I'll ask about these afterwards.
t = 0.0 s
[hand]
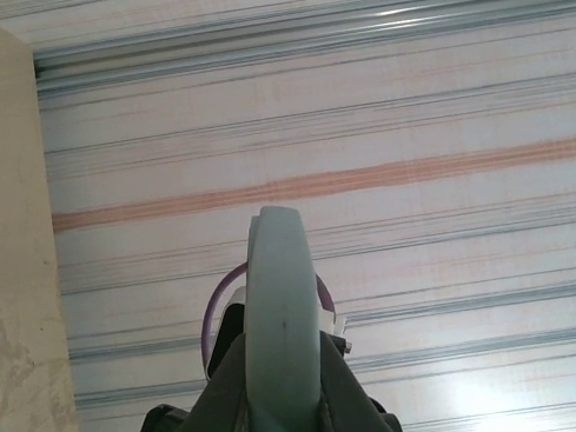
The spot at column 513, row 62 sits 0.75 m from the camera.
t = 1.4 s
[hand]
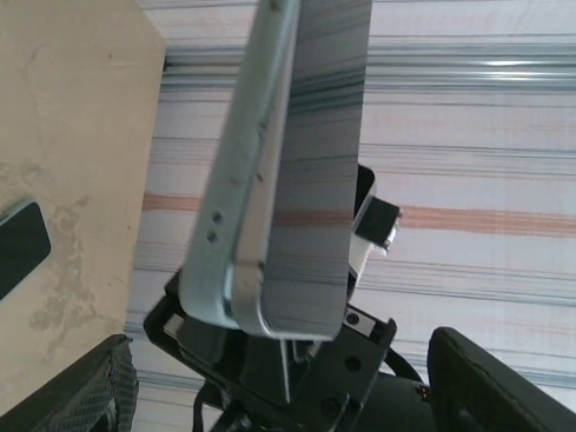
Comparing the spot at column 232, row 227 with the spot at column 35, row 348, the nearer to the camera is the spot at column 232, row 227.
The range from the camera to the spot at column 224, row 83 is 0.83 m.
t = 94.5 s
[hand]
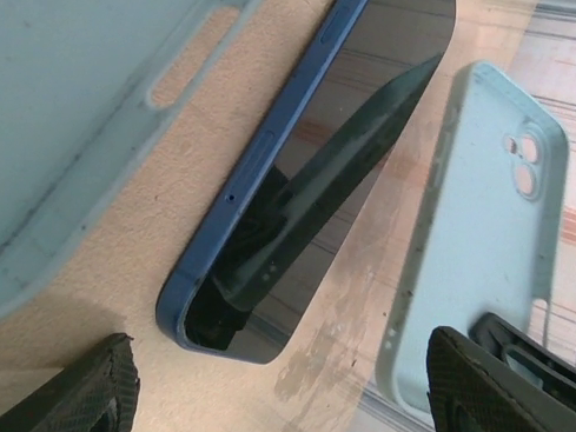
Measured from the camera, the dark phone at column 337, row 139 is 0.13 m away.
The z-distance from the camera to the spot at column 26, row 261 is 0.07 m.
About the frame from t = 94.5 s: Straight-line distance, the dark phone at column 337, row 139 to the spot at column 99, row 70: 0.08 m.
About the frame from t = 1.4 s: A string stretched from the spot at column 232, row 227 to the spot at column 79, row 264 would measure 0.55 m.
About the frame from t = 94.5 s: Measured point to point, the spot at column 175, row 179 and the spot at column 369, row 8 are 0.07 m apart.
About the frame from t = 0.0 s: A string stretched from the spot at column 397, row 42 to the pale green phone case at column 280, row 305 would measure 0.75 m.
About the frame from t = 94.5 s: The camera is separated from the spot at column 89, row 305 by 0.08 m.
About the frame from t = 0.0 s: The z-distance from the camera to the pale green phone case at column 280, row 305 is 0.08 m.
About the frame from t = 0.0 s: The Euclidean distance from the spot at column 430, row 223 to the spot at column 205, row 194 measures 0.37 m.
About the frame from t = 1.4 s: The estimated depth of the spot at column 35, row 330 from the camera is 0.51 m.
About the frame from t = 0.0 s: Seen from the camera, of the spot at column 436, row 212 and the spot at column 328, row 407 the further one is the spot at column 436, row 212.
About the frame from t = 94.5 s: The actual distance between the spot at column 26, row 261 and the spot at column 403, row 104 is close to 0.14 m.
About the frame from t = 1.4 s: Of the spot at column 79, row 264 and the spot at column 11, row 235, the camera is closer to the spot at column 11, row 235.
